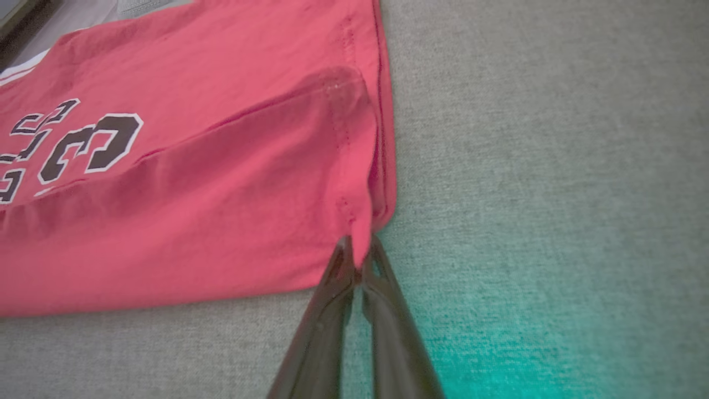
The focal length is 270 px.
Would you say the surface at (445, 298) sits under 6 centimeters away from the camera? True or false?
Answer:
False
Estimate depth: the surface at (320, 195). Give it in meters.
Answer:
Looks like 0.109 meters.
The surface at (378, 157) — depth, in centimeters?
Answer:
It's roughly 10.6 centimeters from the lens.
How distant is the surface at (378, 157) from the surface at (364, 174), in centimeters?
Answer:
Estimated: 1.1 centimeters.
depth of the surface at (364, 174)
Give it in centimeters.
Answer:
I'd say 10.2 centimeters.
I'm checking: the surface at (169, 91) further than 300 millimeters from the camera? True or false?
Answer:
False
